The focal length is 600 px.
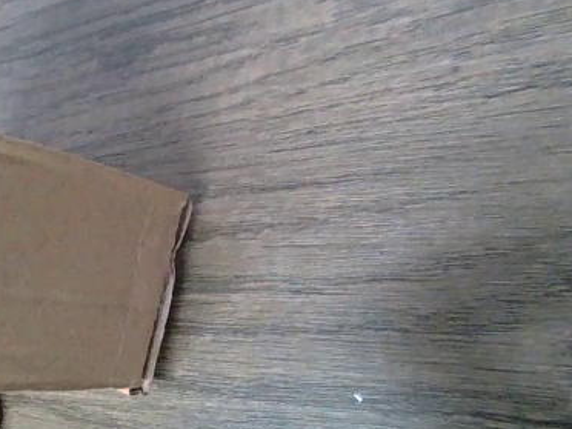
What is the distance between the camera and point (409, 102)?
0.14m

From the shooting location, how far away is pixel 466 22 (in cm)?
13.2

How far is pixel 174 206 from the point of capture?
14.7 cm

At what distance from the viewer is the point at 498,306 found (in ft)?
0.39

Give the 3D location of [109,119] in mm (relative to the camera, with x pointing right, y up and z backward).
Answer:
(-52, 28, -175)

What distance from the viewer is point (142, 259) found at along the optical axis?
0.14m

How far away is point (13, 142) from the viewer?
105 mm

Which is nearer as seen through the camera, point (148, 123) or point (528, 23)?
point (528, 23)

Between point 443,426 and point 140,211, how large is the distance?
0.261ft

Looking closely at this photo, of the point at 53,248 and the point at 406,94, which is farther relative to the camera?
the point at 406,94

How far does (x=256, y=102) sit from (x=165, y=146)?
0.096ft

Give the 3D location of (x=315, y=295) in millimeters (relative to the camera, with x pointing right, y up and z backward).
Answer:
(7, -19, -137)

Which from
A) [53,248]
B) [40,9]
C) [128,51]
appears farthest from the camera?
[40,9]

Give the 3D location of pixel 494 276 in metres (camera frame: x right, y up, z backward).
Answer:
(0.041, -0.012, -0.121)

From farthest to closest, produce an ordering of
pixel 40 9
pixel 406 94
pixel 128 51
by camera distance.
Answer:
1. pixel 40 9
2. pixel 128 51
3. pixel 406 94

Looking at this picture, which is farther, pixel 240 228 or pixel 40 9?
pixel 40 9

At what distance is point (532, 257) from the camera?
119mm

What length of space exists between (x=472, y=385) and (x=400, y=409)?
1.5cm

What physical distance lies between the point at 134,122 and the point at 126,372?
72 millimetres

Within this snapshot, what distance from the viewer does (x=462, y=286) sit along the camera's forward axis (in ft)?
0.41

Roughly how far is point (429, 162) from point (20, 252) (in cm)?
8.5

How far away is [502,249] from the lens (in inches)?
4.78

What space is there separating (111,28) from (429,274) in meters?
0.12
